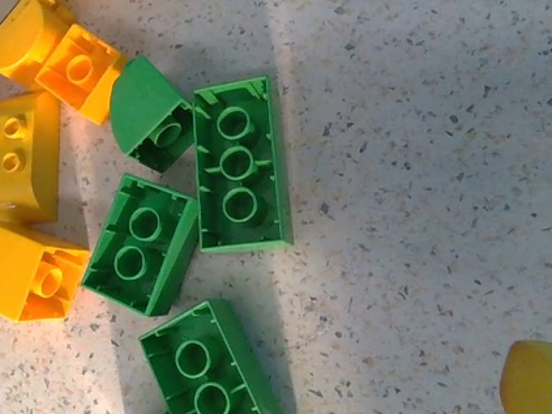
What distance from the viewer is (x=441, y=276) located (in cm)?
18.9

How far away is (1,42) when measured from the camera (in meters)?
0.215

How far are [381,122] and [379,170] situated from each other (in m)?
0.019

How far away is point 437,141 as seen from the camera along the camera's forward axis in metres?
0.196

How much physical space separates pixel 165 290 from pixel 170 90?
7.6 centimetres

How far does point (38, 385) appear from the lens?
21.9 cm

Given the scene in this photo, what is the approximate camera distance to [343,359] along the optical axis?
0.192m

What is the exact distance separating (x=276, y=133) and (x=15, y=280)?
0.116 m

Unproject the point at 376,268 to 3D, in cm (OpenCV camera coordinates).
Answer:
(3.7, 2.3, 19.4)

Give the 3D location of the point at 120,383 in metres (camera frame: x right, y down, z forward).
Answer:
(-0.064, 0.073, 0.211)

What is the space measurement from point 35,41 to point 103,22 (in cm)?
4.1

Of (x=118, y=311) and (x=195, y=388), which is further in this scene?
(x=118, y=311)

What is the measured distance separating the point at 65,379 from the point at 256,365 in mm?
87

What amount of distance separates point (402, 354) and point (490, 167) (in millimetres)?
74

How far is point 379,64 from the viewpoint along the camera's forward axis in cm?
20.6

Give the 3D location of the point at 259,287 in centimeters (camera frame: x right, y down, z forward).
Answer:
(-0.7, 3.2, 20.3)

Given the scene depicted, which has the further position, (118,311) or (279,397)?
(118,311)

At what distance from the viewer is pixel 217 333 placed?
19.5 cm

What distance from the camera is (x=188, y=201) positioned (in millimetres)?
190

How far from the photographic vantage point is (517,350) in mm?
94
